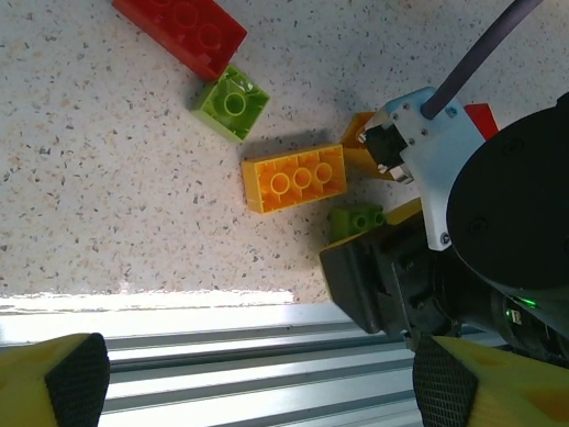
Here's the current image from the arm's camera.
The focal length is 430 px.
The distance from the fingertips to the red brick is 18.5 centimeters.
